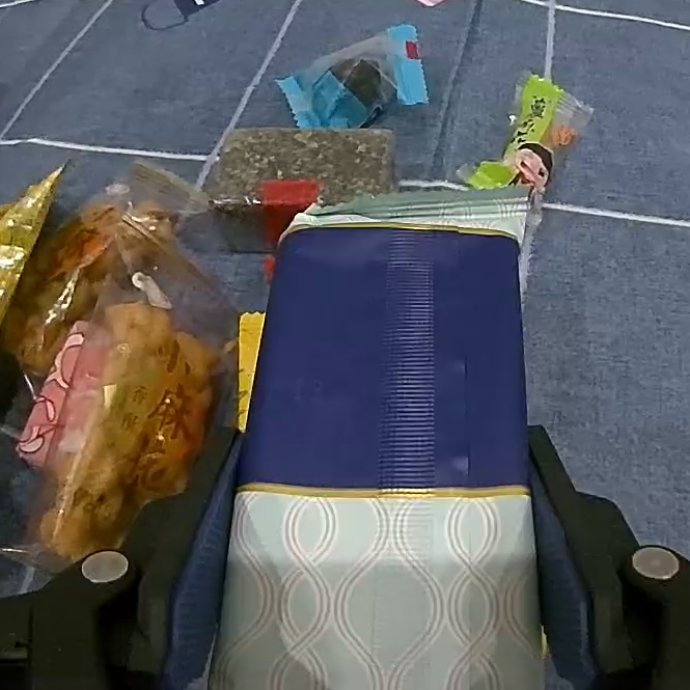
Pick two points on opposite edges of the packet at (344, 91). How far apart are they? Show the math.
Actual span ≈ 5.3 cm
Edge pixels: (293, 113), (419, 60)
Apparent span = √((419 − 293)² + (113 − 60)²) = 137 px
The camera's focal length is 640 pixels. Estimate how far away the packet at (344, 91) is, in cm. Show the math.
Distance = focal length × actual span ÷ apparent span = 640 × 5.3 ÷ 137 = 24.8 cm
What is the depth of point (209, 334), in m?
0.199
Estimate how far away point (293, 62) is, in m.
0.271
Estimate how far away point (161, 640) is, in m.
0.067
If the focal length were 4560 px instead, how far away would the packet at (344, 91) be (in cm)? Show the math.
Distance = focal length × actual span ÷ apparent span = 4560 × 5.3 ÷ 137 = 176.4 cm
